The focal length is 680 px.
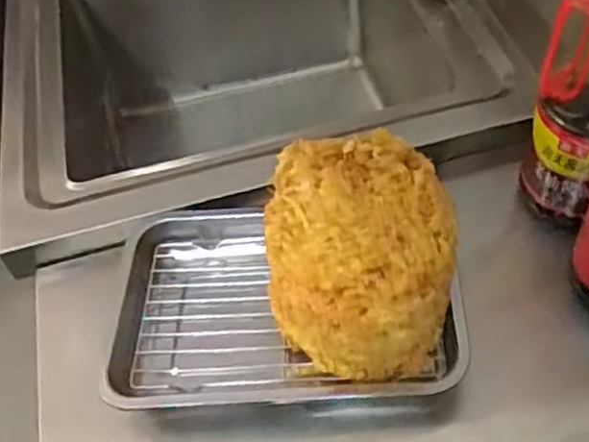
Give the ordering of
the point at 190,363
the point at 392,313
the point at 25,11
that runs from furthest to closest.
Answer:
the point at 25,11
the point at 190,363
the point at 392,313

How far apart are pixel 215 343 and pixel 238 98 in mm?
762

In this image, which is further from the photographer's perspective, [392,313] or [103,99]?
[103,99]

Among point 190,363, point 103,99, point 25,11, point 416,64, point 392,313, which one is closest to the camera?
point 392,313

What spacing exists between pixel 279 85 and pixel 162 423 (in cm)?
81.1

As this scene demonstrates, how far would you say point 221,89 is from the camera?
1.293 m

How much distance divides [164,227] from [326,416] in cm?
24.8

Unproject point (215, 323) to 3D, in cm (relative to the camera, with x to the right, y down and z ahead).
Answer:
(-7.2, 9.5, 63.0)

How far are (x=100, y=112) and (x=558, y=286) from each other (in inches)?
38.84

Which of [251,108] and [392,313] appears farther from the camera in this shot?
[251,108]

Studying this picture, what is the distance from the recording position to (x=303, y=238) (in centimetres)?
50.2

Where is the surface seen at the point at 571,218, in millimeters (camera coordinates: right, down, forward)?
(269, -2, 636)

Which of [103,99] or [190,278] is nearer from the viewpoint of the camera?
[190,278]

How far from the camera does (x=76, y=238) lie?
71.1cm

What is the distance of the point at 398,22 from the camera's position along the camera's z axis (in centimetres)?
117.9

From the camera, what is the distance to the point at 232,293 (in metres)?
0.652

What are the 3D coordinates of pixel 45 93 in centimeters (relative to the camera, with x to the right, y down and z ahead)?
(-33.4, -17.1, 96.3)

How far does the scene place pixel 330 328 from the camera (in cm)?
51.1

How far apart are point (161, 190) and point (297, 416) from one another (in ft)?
0.924

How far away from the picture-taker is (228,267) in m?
0.674

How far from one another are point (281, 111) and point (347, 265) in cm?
89.0

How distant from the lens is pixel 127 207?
0.725 m

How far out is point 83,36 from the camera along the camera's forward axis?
1.291 metres
